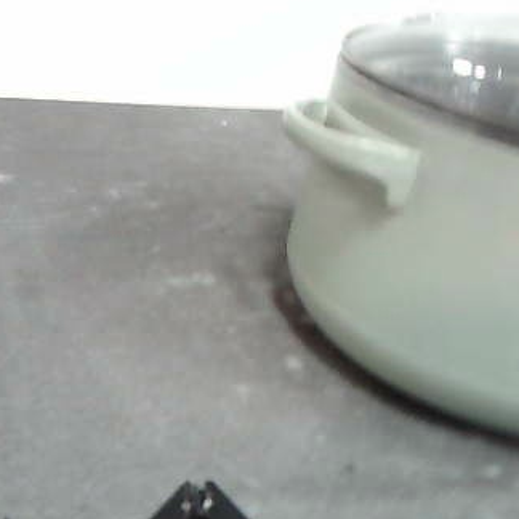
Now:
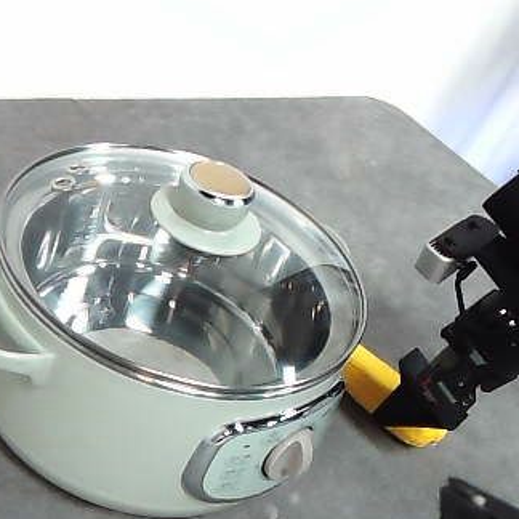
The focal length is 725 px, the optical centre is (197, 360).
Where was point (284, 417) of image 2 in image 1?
out of view
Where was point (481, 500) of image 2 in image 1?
on the gripper
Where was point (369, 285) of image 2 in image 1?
out of view
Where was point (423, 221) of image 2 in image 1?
out of view
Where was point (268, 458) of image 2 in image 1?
out of view
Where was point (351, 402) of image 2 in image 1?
out of view
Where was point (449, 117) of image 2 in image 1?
out of view
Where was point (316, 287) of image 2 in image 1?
out of view
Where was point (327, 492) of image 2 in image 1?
out of view
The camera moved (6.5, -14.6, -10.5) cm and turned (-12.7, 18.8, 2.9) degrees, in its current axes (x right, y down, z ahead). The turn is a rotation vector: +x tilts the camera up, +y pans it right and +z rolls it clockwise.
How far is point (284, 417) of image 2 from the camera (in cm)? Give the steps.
Same point in image 1: out of view, so can't triangulate
Estimated depth ≈ 40.9 cm
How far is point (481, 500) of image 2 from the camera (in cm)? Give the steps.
Same point in image 1: it moves with the camera, so can't triangulate
Estimated depth ≈ 11.9 cm
